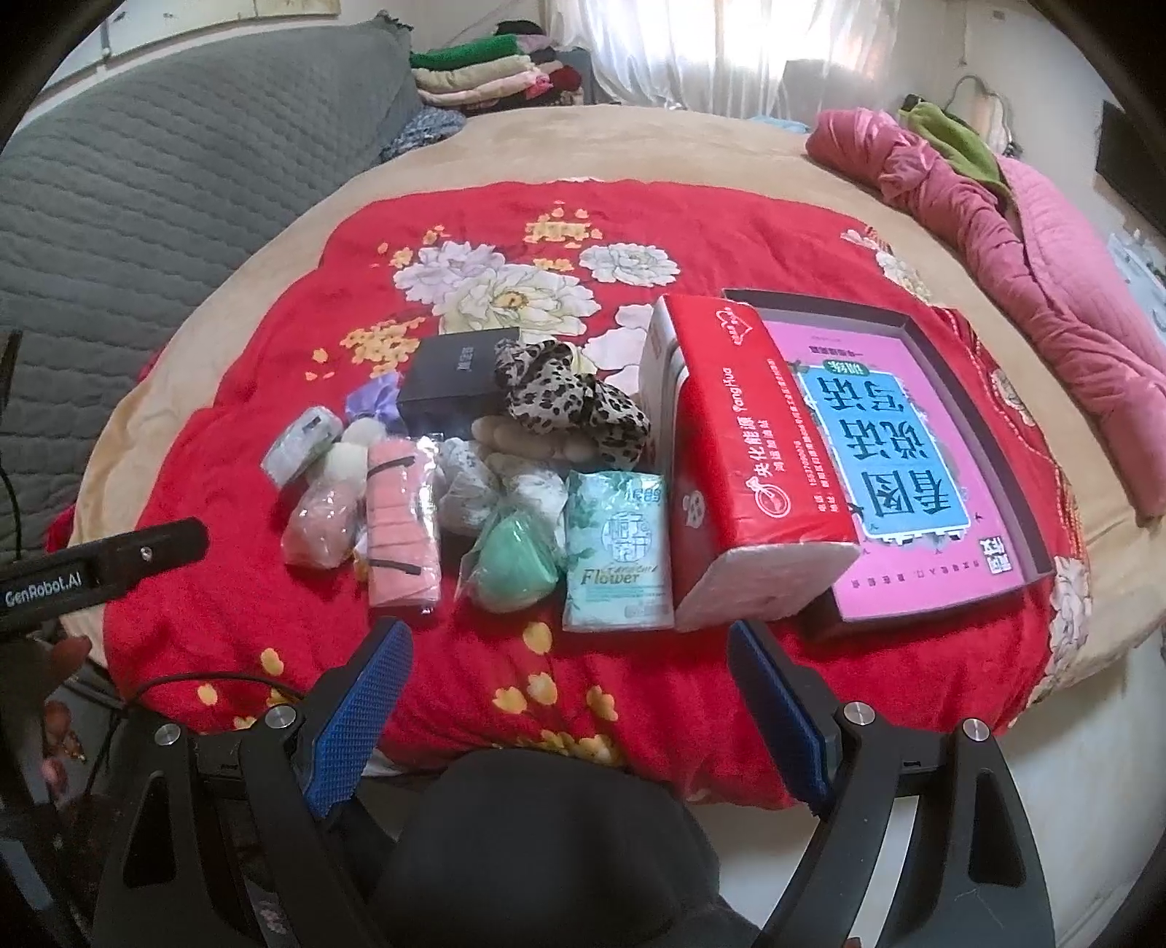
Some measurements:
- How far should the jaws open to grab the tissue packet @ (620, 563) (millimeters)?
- I'd say 48 mm.
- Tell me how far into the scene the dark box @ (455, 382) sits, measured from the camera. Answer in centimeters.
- Depth: 26.1 cm.
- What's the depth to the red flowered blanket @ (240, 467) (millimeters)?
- 301 mm from the camera.
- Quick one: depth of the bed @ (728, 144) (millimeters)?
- Somewhere near 867 mm.
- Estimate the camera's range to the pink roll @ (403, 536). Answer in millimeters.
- About 225 mm.
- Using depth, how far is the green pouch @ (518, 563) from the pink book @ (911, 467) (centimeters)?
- approx 29.9 cm
